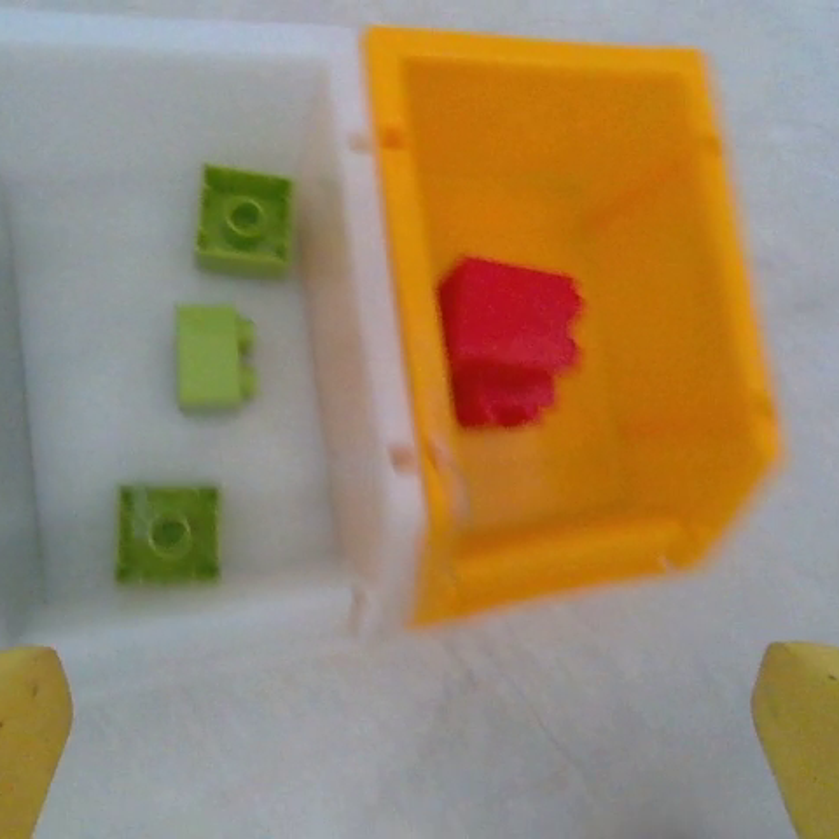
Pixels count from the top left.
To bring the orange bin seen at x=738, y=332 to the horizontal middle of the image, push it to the left.
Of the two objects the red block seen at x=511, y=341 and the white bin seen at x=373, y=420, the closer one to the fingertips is the white bin.
